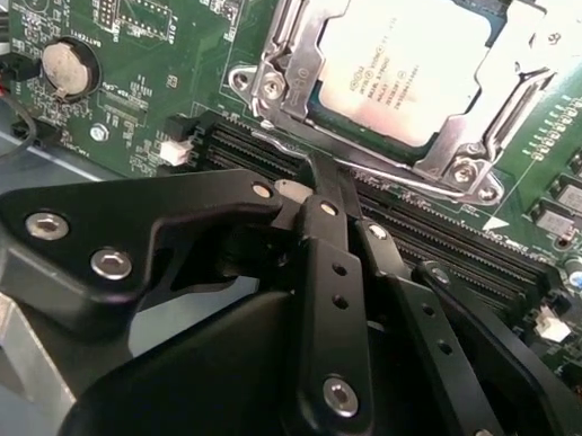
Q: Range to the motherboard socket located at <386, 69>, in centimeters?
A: 13.5 centimeters
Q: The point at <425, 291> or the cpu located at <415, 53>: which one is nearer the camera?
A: the point at <425, 291>
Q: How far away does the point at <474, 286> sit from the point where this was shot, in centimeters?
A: 17.2 centimeters
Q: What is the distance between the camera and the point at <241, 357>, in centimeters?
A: 7.3 centimeters
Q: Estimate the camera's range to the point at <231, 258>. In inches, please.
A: 4.3 inches
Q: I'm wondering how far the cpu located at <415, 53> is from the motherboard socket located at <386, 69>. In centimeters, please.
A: 1.0 centimeters
